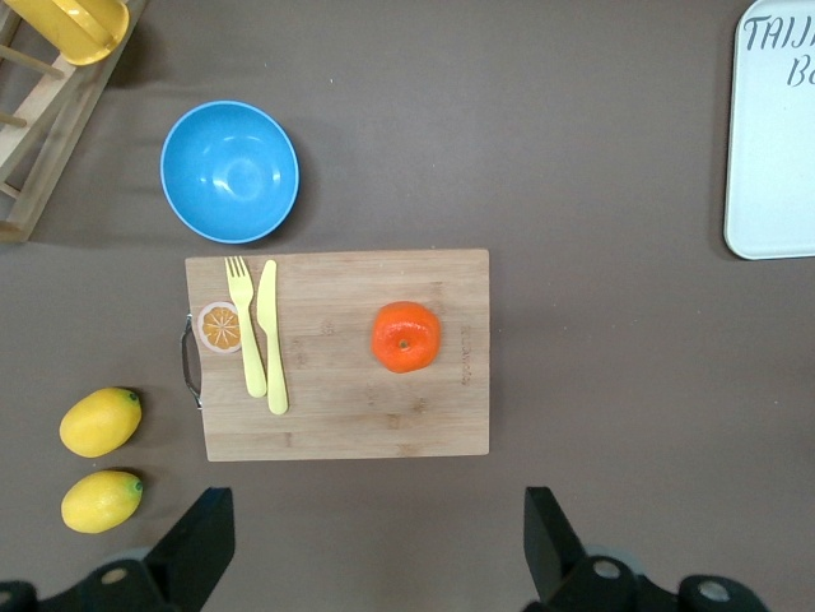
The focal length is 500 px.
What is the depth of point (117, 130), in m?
0.520
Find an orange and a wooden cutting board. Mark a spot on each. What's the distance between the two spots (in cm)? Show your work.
Orange: pixel (405, 341), depth ≈ 49.0 cm
Wooden cutting board: pixel (354, 408), depth ≈ 56.3 cm
Gap in the image plane ≈ 10.0 cm
Depth gap = 56.3 - 49.0 = 7.3 cm
Straight-line distance = sqrt(gap in the image plane^2 + depth gap^2) = sqrt(10.0^2 + 7.3^2) = 12.4 cm
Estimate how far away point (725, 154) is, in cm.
53.0
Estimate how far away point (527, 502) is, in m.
0.144
